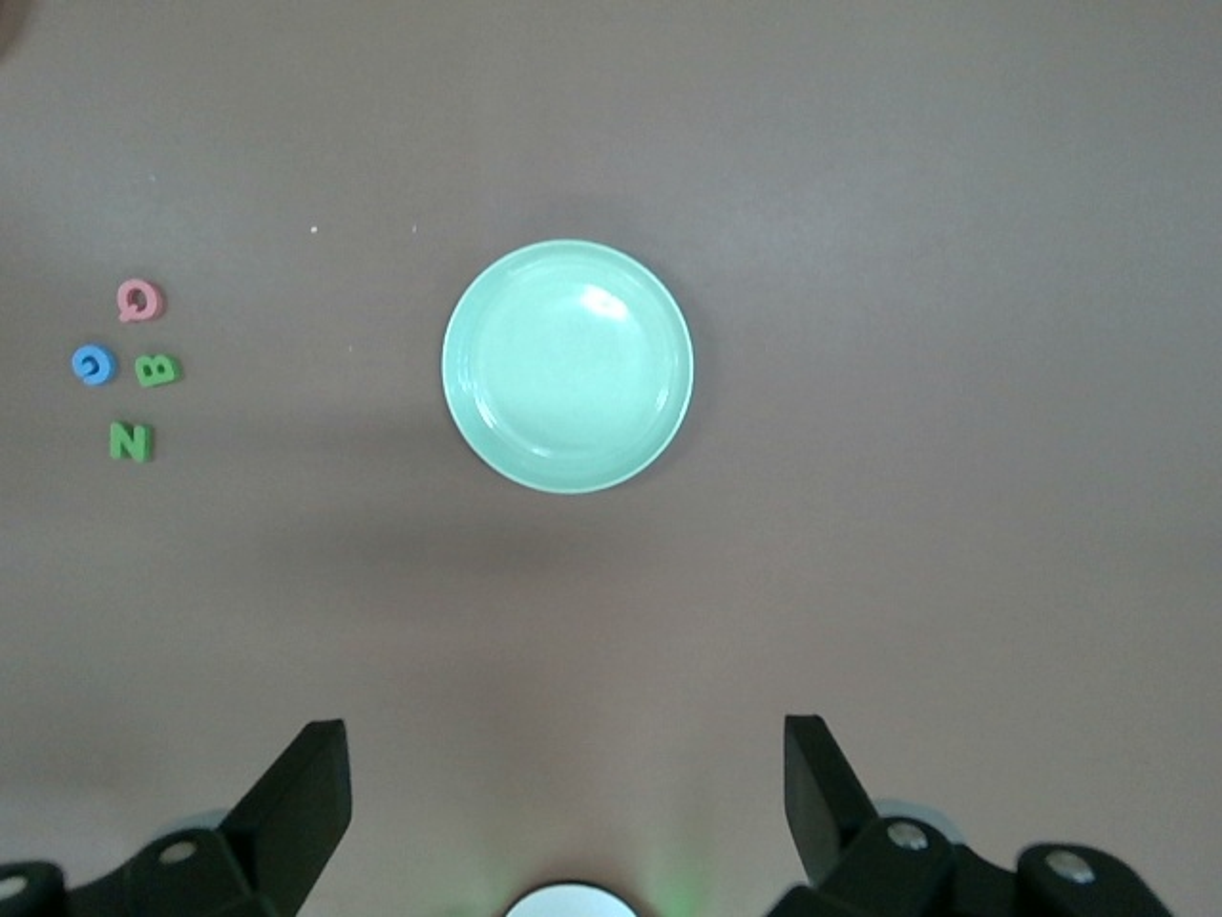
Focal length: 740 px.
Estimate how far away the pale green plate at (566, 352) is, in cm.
58.6
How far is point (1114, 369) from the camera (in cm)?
59.0
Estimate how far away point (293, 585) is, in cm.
65.0
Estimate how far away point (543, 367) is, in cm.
60.4
